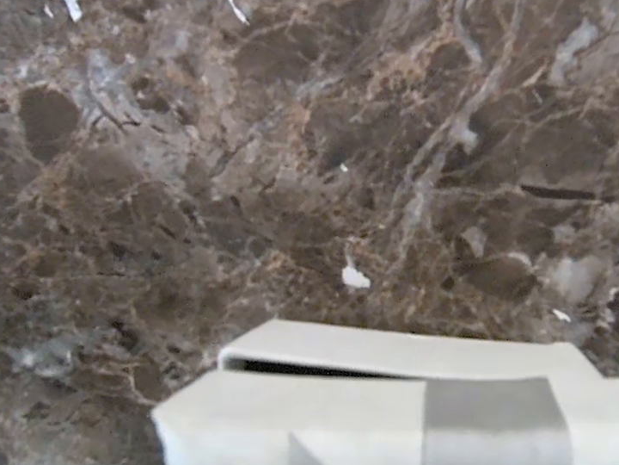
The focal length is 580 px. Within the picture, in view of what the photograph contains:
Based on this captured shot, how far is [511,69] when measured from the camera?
13.0 centimetres

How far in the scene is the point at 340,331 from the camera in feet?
0.454

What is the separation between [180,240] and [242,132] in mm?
29

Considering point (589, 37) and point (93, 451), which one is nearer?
point (589, 37)

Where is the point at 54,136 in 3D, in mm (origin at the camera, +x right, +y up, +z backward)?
(-62, 23, -159)

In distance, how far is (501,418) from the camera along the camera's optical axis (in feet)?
0.257

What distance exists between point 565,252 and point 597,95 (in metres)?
0.035

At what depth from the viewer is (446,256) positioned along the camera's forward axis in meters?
0.134

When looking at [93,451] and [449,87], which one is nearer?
[449,87]

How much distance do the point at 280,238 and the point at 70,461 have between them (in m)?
0.076

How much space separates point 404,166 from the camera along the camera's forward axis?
13.7 cm

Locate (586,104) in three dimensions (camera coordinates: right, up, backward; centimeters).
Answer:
(6.5, 2.8, -12.5)

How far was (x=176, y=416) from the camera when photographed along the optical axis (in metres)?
0.088

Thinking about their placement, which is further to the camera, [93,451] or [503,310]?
[93,451]

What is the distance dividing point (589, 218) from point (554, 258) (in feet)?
0.039

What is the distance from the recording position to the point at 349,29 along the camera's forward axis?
13.9cm

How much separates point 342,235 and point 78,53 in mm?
79

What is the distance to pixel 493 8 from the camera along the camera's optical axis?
0.130 meters

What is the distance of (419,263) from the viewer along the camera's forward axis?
136 millimetres

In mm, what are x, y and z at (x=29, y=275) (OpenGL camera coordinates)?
(-68, -10, -162)
